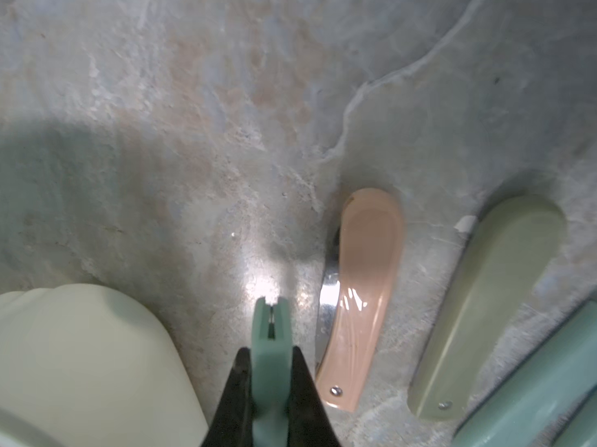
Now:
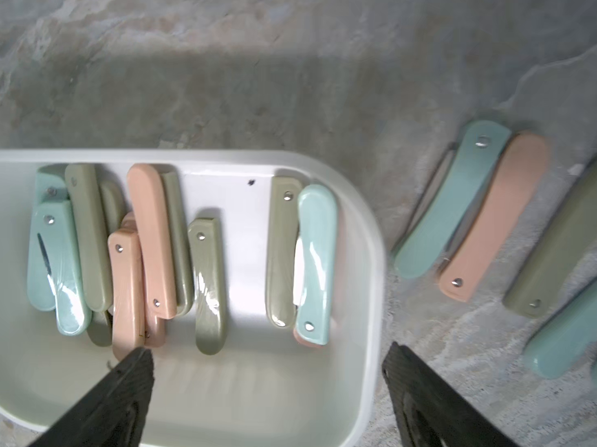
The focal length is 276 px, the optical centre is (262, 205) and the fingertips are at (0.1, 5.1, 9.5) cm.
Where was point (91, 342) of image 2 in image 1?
out of view
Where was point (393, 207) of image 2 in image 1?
[233, 306]
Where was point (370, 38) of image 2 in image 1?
[115, 98]
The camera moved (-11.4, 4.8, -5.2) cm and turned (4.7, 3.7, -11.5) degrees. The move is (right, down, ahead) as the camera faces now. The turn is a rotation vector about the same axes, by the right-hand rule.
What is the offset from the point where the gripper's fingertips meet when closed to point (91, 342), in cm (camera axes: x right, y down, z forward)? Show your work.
In image 1: out of view, so can't triangulate
Estimated depth: about 21.2 cm
Right of the camera: about -13.3 cm
Down from the camera: about 9.9 cm
From the fingertips = (right, down, depth) - fingertips = (-13.3, 9.9, 21.2) - (0.1, 5.1, 9.5) = (-13.4, 4.8, 11.7) cm
Between the fingers? no
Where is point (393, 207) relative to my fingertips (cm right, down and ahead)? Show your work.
In image 1: (233, 306)
Lens distortion: small
With the camera's turn undone = (233, 306) rotated by (-4.7, -3.7, 11.5) degrees = (191, 324)
Shift in x = 191 - 393 = -202 px
Pixels from centre = 191 - 262 = -71 px
Depth = (focal length * move right - pixels from centre * move ahead) / shift = (276 * (-11.4) - (-71) * (-5.2)) / (-202) = (-3146.4 - 369.2) / (-202) = -3515.6 / (-202) = 17.4 cm
Right of the camera = (x - centre x) * depth / focal length = (393 - 262) * 17.4 / 276 = 8.3 cm
Down from the camera = (y - centre y) * depth / focal length = (207 - 205) * 17.4 / 276 = 0.1 cm
From the fingertips = (right, down, depth) - fingertips = (8.3, 0.1, 17.4) - (0.1, 5.1, 9.5) = (8.2, -5.0, 7.9) cm
Between the fingers? no
